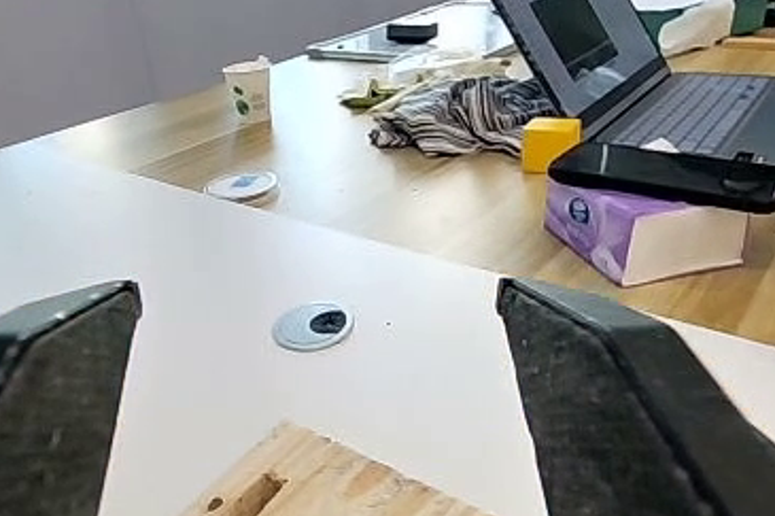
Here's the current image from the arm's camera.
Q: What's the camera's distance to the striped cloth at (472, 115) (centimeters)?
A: 76.9 cm
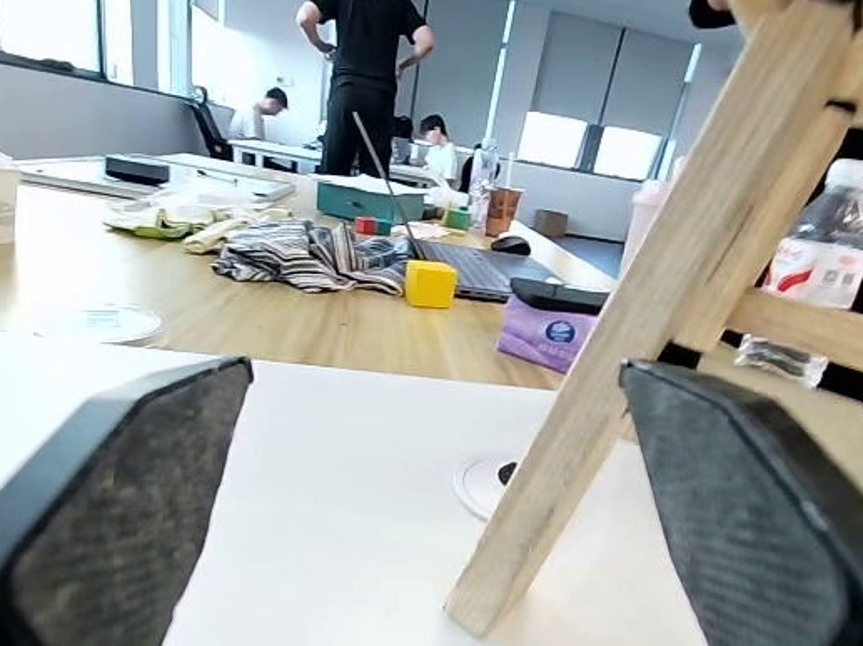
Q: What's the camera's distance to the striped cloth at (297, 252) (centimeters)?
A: 55.7 cm
